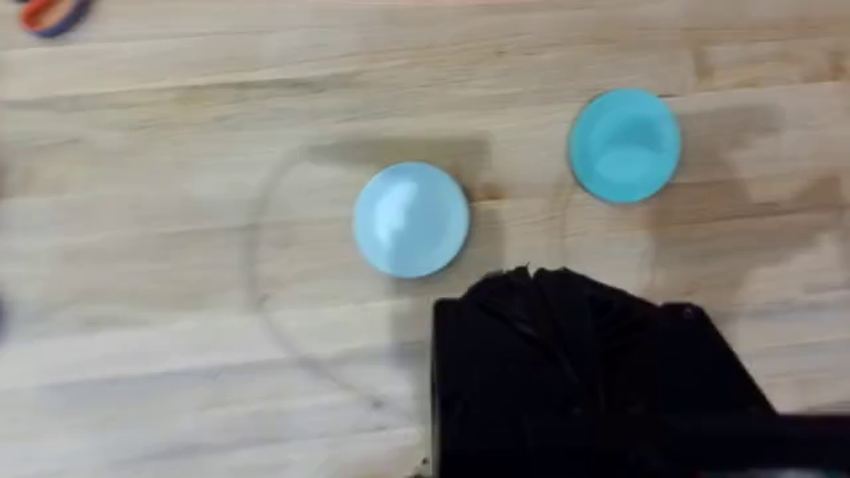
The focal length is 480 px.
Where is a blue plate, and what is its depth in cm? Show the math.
Location: (412, 207)
Endpoints: (353, 219), (469, 219)
Span in pixels = 469 - 353 = 116 px
Actual span ~ 11.7 cm
Distance from the camera = focal length * actual span / span in pixels = 480 * 11.7 / 116 = 48.4 cm
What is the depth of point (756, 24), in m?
0.50
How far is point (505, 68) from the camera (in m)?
0.49
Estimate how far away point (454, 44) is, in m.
0.48
